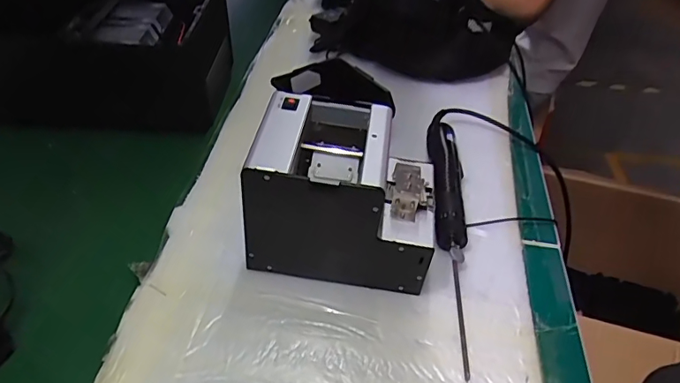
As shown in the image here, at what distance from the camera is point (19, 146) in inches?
26.64

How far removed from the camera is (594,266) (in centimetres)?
128.2

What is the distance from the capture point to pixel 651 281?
49.73 inches

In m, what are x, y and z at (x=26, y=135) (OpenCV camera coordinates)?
(-0.430, -0.077, 0.686)

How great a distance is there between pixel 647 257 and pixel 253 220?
1.142 meters

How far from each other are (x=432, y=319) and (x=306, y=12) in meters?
0.640

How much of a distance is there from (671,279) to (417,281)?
3.482 feet

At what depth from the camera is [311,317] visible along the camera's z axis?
483mm

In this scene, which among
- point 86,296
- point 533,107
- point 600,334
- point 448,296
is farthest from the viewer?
point 533,107

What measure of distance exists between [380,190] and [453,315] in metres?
0.164

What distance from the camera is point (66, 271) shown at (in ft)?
2.095

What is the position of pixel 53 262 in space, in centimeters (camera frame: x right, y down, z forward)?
(-36.2, 9.0, 63.2)

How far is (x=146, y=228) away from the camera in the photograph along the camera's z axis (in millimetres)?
663

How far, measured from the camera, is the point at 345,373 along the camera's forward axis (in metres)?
0.443

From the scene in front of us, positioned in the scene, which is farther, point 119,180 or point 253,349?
point 119,180

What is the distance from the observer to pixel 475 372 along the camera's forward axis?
1.476ft

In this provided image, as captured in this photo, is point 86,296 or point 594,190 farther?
point 594,190

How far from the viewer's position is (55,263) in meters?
0.633

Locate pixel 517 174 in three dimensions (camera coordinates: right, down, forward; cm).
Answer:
(23.8, -2.3, 66.9)

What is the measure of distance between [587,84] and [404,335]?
80.40 inches

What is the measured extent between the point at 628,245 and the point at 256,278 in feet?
3.502

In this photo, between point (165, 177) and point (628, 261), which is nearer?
point (165, 177)

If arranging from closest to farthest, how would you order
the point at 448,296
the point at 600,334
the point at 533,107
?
the point at 448,296, the point at 600,334, the point at 533,107
